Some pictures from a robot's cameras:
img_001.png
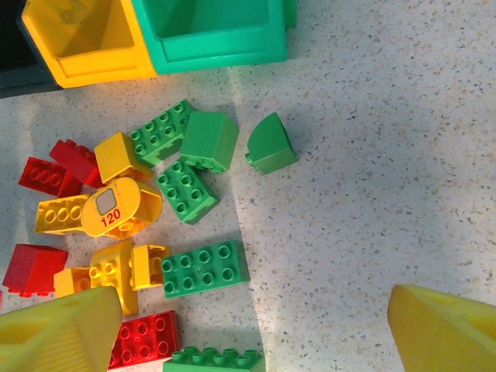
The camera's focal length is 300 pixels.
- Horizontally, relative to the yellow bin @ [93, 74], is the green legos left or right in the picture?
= right
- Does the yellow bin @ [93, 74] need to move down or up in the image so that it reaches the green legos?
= down
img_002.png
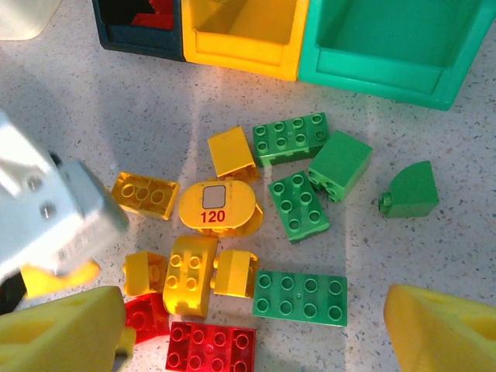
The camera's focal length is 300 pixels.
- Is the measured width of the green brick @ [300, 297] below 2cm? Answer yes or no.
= No.
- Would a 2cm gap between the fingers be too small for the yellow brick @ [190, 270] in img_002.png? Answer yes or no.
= Yes.
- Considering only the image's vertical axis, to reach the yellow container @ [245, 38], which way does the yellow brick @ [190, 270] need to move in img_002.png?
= up
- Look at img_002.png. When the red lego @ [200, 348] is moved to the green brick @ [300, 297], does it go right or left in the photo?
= right
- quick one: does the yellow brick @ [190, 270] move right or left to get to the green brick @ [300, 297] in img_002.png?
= right
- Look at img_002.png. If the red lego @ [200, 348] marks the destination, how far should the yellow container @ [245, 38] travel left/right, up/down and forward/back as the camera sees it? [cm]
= 3.1 to the left, 24.7 down, 6.2 back
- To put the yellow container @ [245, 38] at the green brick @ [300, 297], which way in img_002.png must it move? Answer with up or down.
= down
